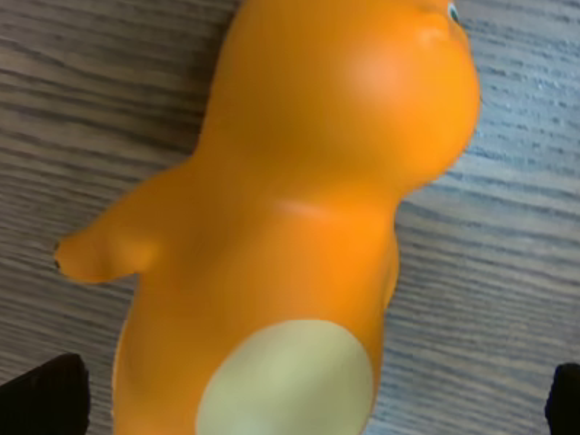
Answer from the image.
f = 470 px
Q1. Which one, up or down in the camera frame, makes the tool point straight at the orange toy?
A1. up

Q2. In order to align with the orange toy, should the arm translate left or right?
A2. left

